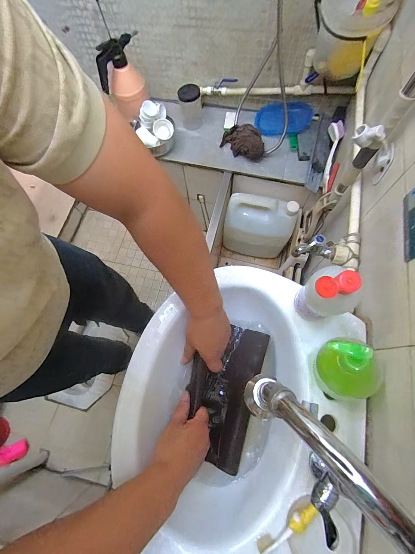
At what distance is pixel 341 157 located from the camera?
75.6 cm

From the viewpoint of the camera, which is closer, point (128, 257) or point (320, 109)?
point (320, 109)

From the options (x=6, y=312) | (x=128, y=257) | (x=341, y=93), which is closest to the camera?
(x=6, y=312)

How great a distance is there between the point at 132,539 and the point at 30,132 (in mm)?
429

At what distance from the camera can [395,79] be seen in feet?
1.861

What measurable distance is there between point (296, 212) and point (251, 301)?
0.480 m

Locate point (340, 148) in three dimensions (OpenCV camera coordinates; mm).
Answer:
(423, -407, 772)

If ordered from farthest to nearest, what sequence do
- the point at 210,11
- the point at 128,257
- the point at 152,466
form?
the point at 128,257 → the point at 210,11 → the point at 152,466

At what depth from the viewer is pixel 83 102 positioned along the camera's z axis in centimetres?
20.2

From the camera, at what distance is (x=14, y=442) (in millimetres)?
1038

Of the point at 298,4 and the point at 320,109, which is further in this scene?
the point at 320,109

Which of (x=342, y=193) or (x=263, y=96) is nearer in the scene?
(x=342, y=193)

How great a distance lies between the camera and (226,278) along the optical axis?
1.638ft

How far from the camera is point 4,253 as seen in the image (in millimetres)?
224

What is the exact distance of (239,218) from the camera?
90.1 cm

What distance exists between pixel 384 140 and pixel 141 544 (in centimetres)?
71.3

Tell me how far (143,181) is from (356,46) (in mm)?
715

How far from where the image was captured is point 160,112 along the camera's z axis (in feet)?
2.773

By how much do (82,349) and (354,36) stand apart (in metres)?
1.102

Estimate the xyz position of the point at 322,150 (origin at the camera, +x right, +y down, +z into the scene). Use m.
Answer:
(0.393, -0.431, 0.830)

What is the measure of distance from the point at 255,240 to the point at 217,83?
22.65 inches

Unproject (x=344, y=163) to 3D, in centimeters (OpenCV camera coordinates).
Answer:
(42.4, -35.2, 75.2)

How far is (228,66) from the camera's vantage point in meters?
0.826
